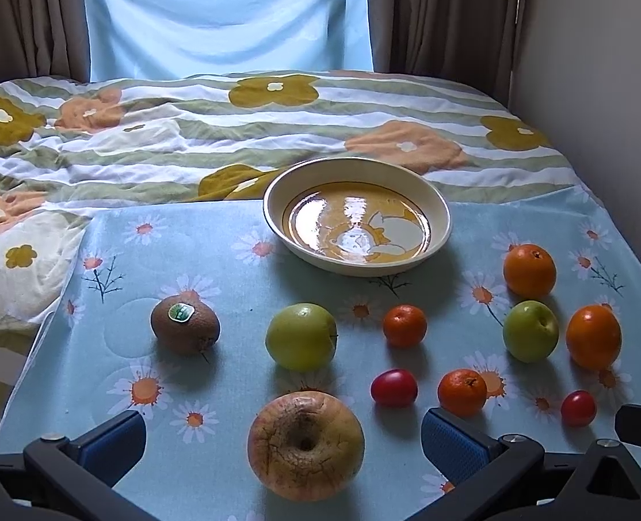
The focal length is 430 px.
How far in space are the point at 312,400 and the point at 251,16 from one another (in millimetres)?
1607

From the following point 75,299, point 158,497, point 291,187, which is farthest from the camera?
point 291,187

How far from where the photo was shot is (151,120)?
42.64 inches

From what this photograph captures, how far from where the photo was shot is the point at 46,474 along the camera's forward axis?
0.067 metres

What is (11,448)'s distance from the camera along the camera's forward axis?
22.1 centimetres

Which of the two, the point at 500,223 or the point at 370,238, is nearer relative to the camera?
the point at 370,238

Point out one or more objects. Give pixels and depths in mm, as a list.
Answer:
- bowl [441,204]: 458 mm
- striped duvet [174,137]: 1011 mm
- wrinkled yellow apple [306,447]: 235 mm
- kiwi [186,327]: 320 mm
- green apple [301,337]: 307 mm

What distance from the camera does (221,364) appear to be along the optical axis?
1.097 ft

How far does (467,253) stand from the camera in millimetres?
450

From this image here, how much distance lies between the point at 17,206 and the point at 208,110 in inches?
22.24

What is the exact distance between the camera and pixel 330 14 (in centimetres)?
148.9

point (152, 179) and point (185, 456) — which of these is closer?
point (185, 456)

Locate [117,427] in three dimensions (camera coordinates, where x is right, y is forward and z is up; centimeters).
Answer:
(-6.3, 11.5, -5.1)

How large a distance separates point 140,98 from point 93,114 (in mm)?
157

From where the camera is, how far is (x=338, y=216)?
1.550ft

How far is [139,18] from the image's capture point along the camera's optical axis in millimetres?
1380

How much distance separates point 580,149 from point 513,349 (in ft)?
3.576

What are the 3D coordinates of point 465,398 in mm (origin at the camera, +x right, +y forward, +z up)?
(109, 292, -99)
